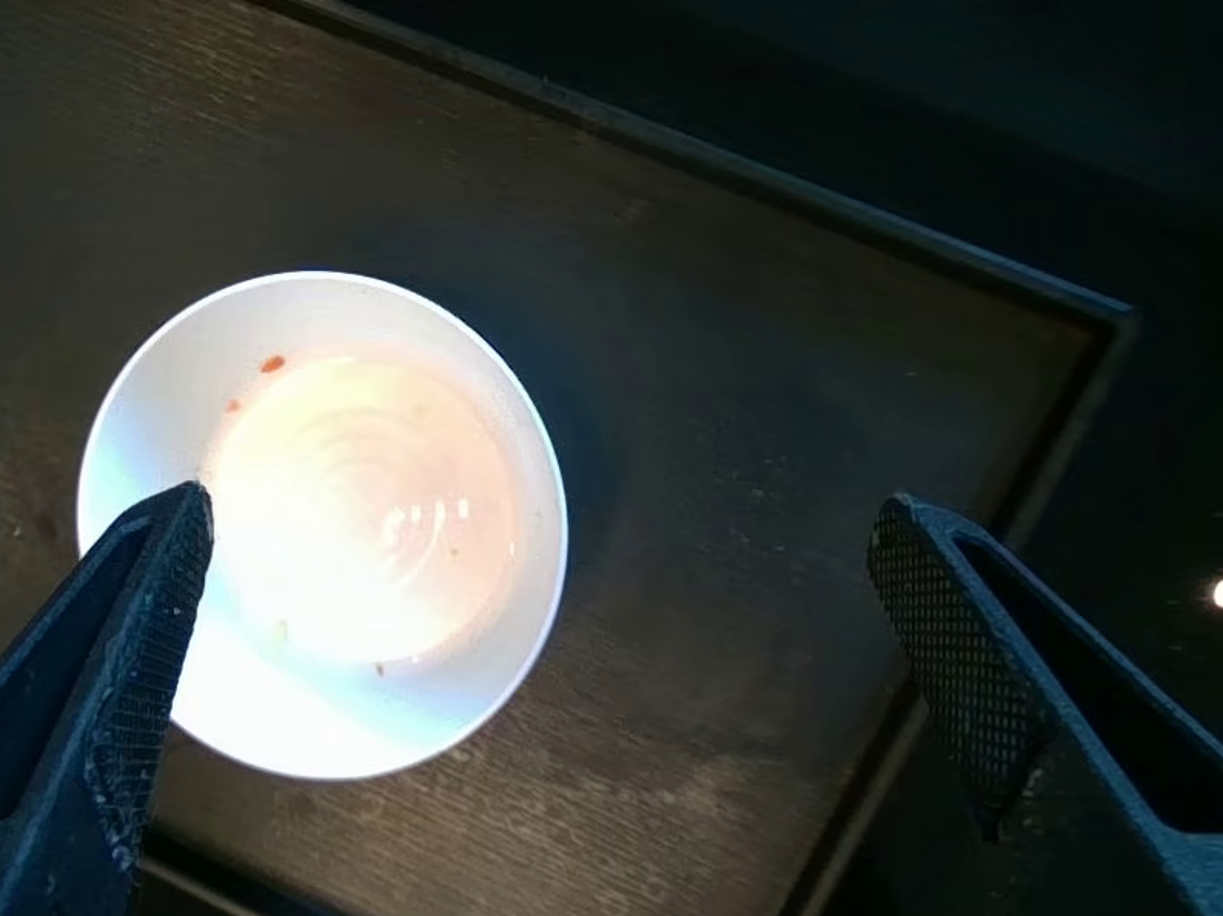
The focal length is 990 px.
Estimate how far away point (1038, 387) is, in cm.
24.6
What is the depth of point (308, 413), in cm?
28.0
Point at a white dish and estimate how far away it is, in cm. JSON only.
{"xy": [313, 394], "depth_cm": 27.9}
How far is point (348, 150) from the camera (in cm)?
27.2
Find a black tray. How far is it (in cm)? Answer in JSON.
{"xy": [59, 163], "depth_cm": 28.9}
